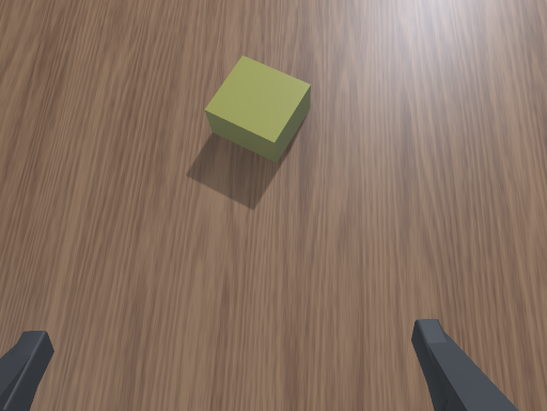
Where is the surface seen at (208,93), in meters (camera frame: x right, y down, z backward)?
(-0.054, -0.093, -0.386)

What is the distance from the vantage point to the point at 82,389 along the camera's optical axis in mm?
307

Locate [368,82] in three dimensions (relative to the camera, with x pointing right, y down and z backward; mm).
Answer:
(78, -101, -381)

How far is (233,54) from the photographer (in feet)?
1.311

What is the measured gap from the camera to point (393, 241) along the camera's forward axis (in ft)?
1.088

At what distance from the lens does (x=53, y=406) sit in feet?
0.998

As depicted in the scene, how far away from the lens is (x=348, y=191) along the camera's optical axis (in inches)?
13.68

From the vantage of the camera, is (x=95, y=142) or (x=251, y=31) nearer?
(x=95, y=142)

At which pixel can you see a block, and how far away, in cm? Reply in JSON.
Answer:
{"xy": [259, 108], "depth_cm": 34.0}

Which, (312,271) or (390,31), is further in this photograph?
(390,31)

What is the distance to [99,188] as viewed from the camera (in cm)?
36.0

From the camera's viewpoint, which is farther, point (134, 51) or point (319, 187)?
point (134, 51)

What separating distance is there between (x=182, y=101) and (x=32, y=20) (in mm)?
173

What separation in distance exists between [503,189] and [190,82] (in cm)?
26.1

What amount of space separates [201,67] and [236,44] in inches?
1.49

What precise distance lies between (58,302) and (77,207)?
0.072 m

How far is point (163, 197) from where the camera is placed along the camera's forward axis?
354 millimetres

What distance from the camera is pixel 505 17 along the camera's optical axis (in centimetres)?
39.7
